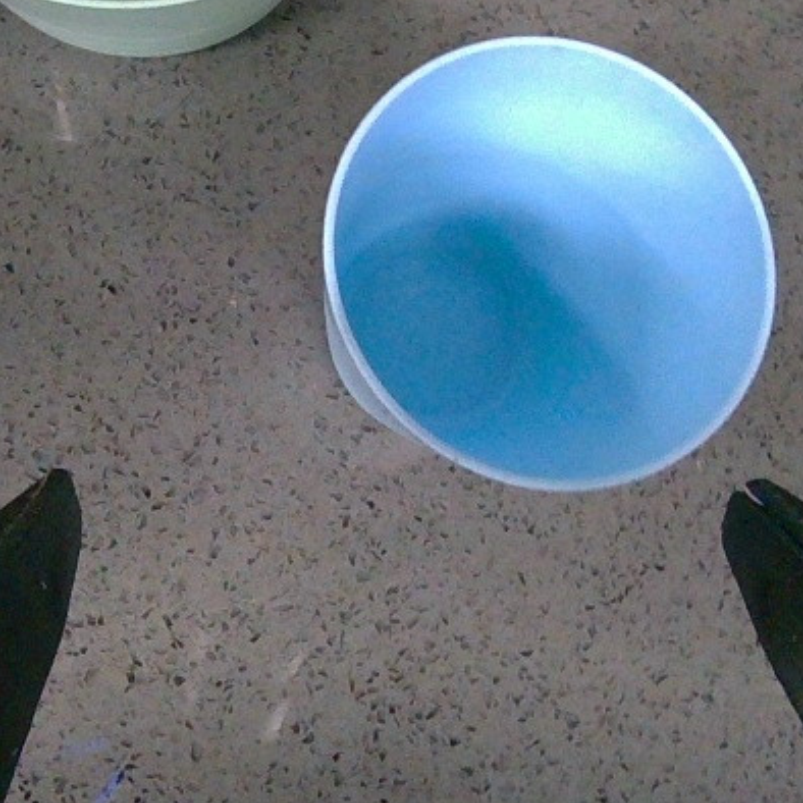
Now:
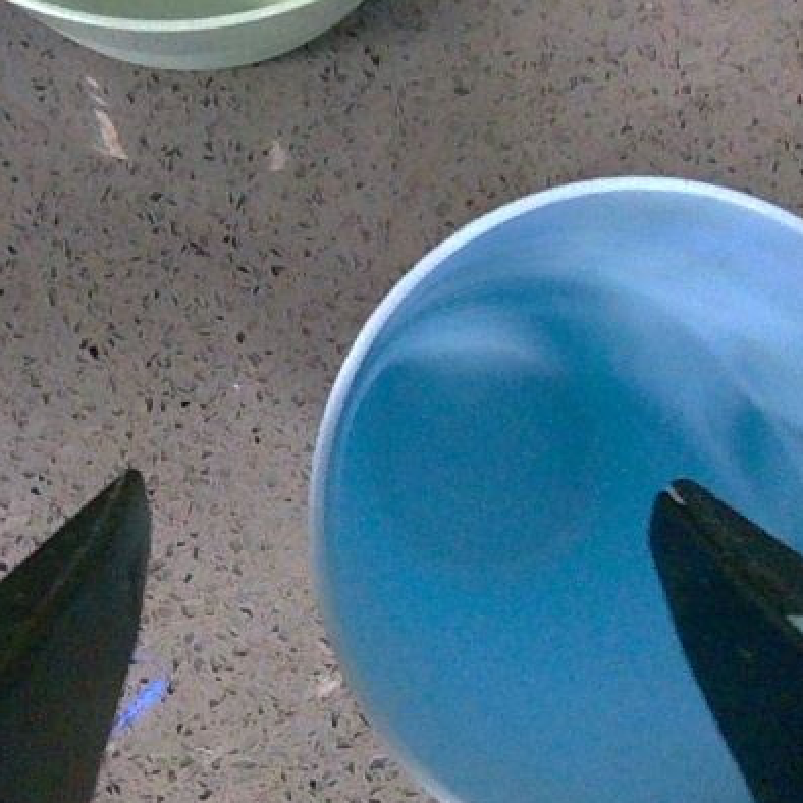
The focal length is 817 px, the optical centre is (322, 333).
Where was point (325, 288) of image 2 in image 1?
[293, 215]
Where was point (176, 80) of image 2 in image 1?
[150, 67]
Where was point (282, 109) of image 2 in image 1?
[238, 81]
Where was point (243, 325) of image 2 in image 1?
[231, 252]
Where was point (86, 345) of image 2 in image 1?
[105, 284]
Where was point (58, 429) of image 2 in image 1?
[90, 355]
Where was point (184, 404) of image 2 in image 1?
[192, 321]
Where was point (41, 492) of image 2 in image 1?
[83, 408]
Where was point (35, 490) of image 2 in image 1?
[78, 407]
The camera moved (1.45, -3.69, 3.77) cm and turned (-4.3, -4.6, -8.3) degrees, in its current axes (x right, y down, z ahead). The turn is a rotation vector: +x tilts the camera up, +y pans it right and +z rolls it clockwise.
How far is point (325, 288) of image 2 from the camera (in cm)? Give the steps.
Match in image 1: (293, 215)
Lens distortion: small
Corrected for the turn = (293, 215) rotated by (4.3, 4.6, 8.3) degrees = (381, 153)
Shift in y = 153 − 288 = -135 px
Pixels from centre = 153 − 333 = -180 px
Depth = (focal length × move down − pixels from centre × move ahead) ÷ shift = (817 × (-3.69) − (-180) × 3.77) ÷ (-135) = (-3014.73 − (-678.6)) ÷ (-135) = -2336.13 ÷ (-135) = 17.3 cm
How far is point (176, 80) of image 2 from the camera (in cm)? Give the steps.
Match in image 1: (150, 67)
Lens distortion: small
Corrected for the turn = (150, 67) rotated by (4.3, 4.6, 8.3) degrees = (258, -17)
Shift in y = -17 − 80 = -97 px
Pixels from centre = -17 − 333 = -350 px
Depth = (focal length × move down − pixels from centre × move ahead) ÷ shift = (817 × (-3.69) − (-350) × 3.77) ÷ (-97) = (-3014.73 − (-1319.5)) ÷ (-97) = -1695.23 ÷ (-97) = 17.5 cm
